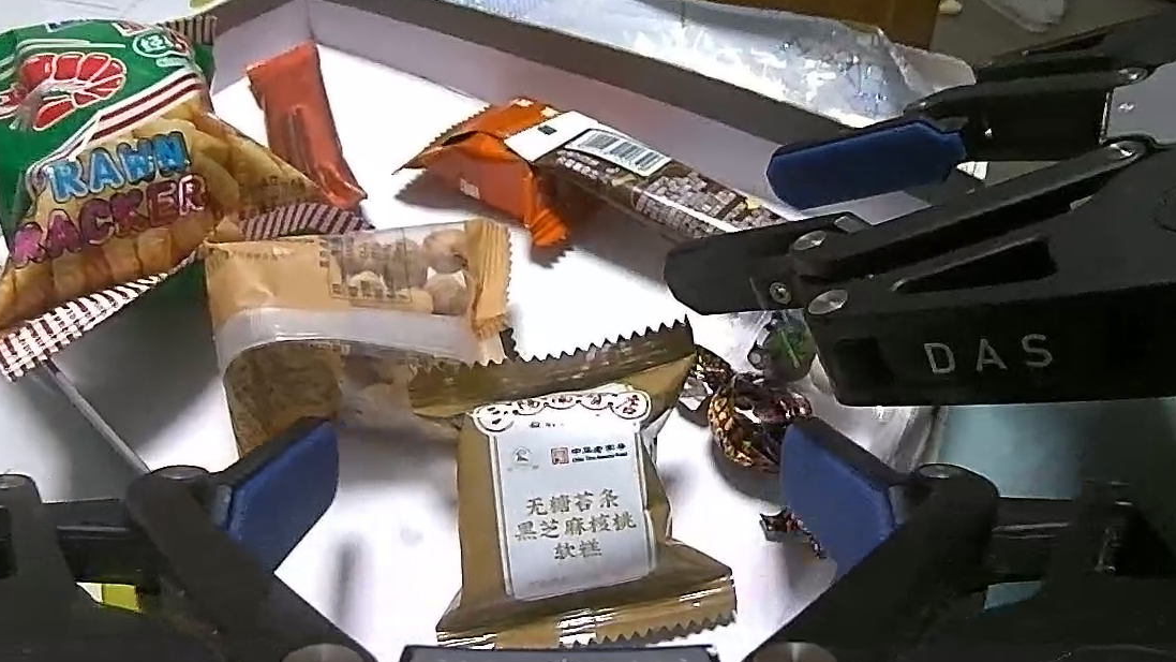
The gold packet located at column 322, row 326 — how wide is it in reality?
4.4 centimeters
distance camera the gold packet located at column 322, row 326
16.4 centimeters
